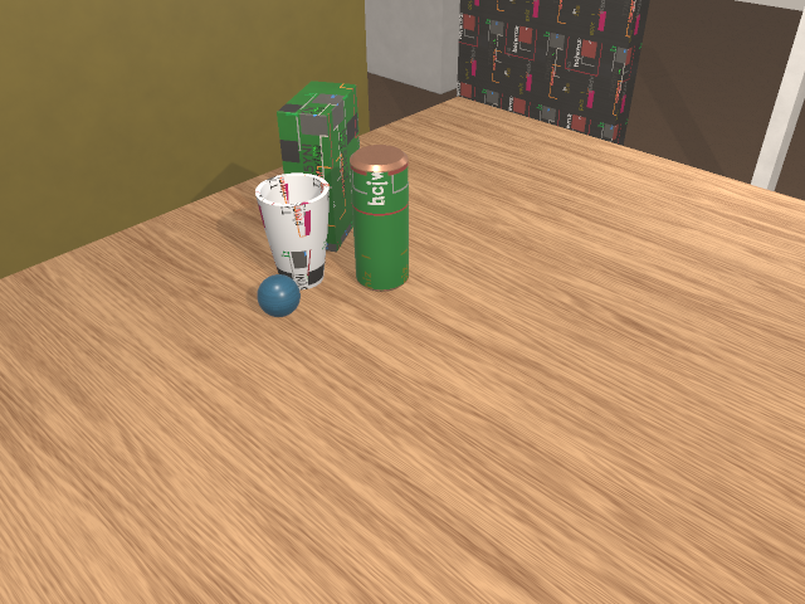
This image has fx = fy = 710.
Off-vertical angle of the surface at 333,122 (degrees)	0
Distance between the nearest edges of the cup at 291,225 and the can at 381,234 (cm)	2.1
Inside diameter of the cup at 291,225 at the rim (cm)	5.9
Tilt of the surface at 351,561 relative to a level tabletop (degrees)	0
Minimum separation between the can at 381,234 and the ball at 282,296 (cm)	6.4
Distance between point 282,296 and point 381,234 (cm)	10.7
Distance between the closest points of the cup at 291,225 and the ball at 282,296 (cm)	1.6
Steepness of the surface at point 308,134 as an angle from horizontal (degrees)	90
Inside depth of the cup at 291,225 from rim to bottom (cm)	9.7
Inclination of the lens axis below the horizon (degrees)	36
